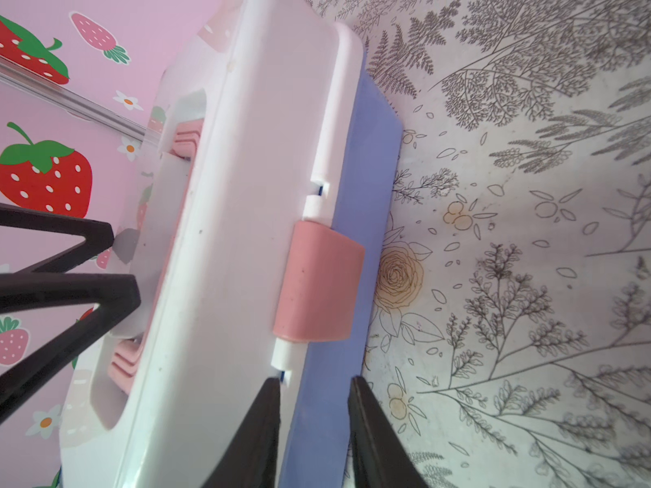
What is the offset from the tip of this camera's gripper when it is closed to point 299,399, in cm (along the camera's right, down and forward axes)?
(-0.8, 2.0, 3.5)

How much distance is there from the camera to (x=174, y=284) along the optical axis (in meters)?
0.10

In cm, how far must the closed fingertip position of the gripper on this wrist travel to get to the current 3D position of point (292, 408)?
3.0

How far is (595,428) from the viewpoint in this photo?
11.3 cm

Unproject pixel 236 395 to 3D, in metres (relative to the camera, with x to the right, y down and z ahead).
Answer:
(-0.035, 0.056, 0.107)

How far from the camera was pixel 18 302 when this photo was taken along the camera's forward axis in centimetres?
10.6

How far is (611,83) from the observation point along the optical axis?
13.2 centimetres

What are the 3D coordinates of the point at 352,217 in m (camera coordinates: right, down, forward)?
(0.015, -0.014, 0.157)

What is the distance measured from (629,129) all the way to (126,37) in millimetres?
680

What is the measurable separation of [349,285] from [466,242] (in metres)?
0.07

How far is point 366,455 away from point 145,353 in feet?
0.28

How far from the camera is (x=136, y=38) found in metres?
0.47

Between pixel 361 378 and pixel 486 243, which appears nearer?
pixel 361 378

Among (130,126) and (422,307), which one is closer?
(422,307)

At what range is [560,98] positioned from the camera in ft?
0.47

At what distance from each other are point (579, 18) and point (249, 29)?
0.17 metres

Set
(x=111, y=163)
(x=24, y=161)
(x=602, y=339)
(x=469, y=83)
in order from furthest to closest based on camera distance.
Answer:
(x=111, y=163) → (x=24, y=161) → (x=469, y=83) → (x=602, y=339)

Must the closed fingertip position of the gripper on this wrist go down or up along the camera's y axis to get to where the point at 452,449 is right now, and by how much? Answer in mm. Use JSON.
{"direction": "down", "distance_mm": 48}

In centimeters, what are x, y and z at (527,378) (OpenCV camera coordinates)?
(9.1, 5.7, 12.9)

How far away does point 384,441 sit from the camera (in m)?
0.07

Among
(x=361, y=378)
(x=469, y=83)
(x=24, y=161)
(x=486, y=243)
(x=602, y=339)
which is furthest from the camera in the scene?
(x=24, y=161)

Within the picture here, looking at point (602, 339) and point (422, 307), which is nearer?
point (602, 339)

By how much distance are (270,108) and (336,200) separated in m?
0.05

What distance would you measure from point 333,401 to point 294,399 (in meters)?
0.05

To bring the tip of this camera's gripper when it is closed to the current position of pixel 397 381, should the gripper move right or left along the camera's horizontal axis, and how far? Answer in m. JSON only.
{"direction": "right", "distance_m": 0.047}

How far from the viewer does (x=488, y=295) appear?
0.15 meters

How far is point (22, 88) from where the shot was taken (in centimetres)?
57.0
